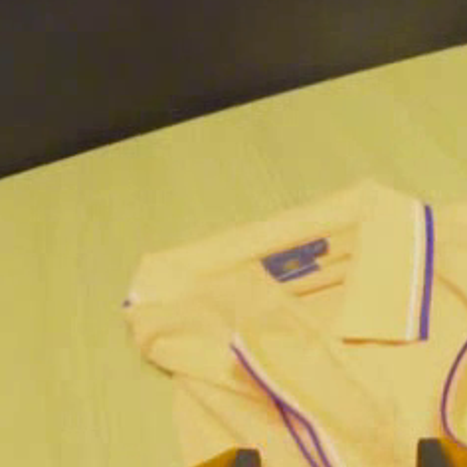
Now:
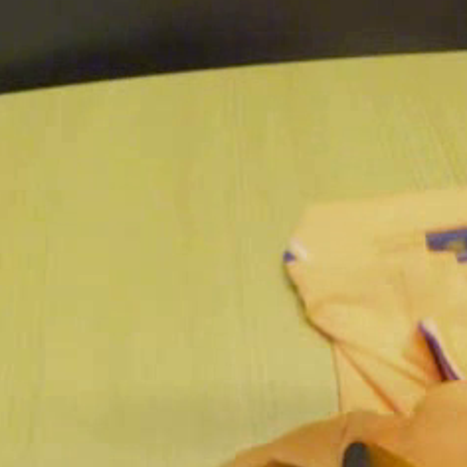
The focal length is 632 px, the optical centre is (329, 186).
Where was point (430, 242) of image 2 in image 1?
[265, 267]
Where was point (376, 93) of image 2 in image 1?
[220, 141]
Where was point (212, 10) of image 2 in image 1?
[53, 95]
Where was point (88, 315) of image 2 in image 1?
out of view
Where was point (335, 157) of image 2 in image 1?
[179, 207]
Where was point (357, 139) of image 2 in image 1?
[199, 186]
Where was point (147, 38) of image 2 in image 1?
[3, 133]
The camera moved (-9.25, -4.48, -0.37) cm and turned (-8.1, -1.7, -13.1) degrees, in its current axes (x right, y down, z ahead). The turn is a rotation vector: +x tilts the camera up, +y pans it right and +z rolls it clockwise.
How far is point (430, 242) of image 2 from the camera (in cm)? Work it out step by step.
In image 1: (265, 267)
Lens distortion: too large to triangulate
Estimated depth ≈ 37.9 cm
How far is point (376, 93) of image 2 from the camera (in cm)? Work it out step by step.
In image 1: (220, 141)
Lens distortion: too large to triangulate
Estimated depth ≈ 50.0 cm
